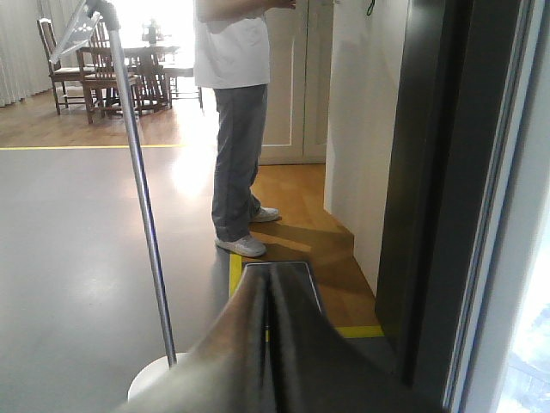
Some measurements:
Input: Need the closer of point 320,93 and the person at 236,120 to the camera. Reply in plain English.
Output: Comparing point 320,93 with the person at 236,120, the nearer to the camera is the person at 236,120.
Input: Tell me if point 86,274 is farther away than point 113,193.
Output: no
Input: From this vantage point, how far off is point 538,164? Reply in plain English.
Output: In this image, the depth of point 538,164 is roughly 1.1 ft.
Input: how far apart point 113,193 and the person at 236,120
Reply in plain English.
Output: The Euclidean distance from point 113,193 to the person at 236,120 measures 4.4 ft.
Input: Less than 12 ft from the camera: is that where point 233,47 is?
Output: yes
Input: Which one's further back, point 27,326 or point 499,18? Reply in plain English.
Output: Out of point 27,326 and point 499,18, the one further from the camera is point 27,326.
